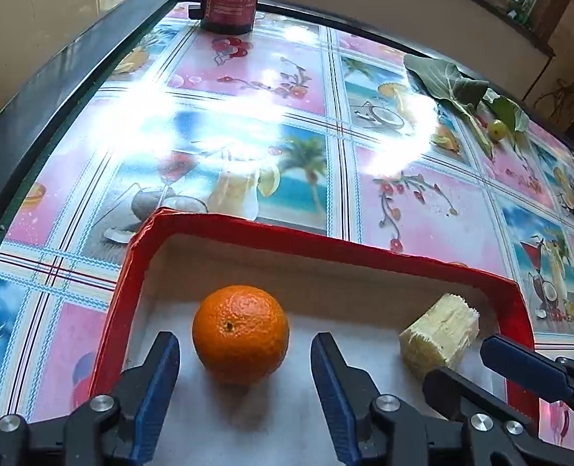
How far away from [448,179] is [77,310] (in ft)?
0.858

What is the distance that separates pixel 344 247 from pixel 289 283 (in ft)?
0.099

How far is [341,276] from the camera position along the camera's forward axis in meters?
0.150

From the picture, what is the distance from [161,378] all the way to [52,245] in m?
0.101

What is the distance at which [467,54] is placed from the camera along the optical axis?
0.953m

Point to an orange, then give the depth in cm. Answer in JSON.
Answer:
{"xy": [241, 334], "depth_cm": 10.4}

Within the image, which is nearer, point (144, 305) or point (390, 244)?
point (144, 305)

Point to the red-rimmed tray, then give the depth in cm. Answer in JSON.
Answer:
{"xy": [303, 243], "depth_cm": 13.8}

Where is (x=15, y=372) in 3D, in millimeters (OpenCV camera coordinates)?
(-117, 60, 98)

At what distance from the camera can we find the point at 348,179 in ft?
0.677

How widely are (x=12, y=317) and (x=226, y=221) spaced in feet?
0.367

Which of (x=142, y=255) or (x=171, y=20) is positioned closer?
(x=142, y=255)

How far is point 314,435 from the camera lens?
0.386 ft

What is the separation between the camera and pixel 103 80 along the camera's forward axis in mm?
211

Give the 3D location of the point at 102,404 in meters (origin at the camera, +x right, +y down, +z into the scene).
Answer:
(-0.045, 0.043, 0.065)

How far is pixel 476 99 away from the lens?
320 millimetres

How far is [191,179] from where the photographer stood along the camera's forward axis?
17.6cm

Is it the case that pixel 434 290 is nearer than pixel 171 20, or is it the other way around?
pixel 434 290

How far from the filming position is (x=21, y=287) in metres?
0.119
